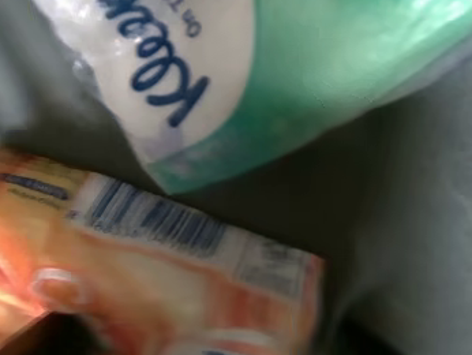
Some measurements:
To crop this photo so the orange packet @ x=48, y=239 stays in but the pale green packet @ x=248, y=34 is cut off, which side should I trim from, left or right?
Answer:
right
If you scanned the image starting at its right edge, which would you reach last, the orange packet @ x=48, y=239 or the pale green packet @ x=248, y=34?
Answer:
the orange packet
Poking the barcode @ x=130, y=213 so it moves toward the image's vertical centre line: right or left side?
Answer:
left
If the barcode gets picked up only if it is not closer to the camera than the pale green packet @ x=248, y=34, does the barcode get picked up?
Answer:
yes
